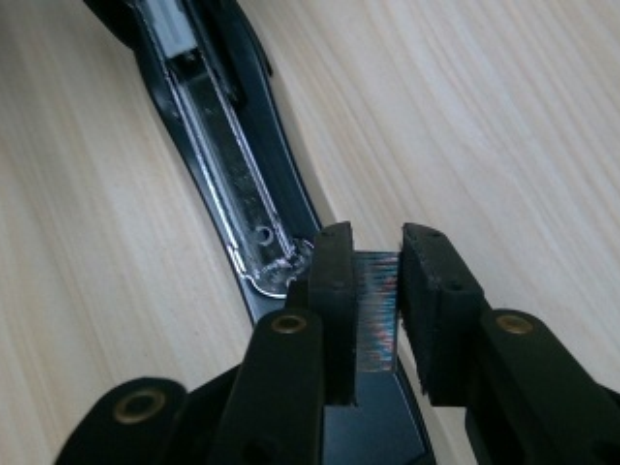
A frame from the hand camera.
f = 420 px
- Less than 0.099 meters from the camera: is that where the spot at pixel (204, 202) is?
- no
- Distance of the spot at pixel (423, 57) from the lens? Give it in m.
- 0.183 meters
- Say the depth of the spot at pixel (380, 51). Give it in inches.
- 7.3 inches
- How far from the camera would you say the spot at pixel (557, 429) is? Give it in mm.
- 47 millimeters
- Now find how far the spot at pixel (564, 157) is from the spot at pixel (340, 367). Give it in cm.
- 14.8 centimeters
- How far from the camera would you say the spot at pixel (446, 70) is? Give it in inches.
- 7.1 inches
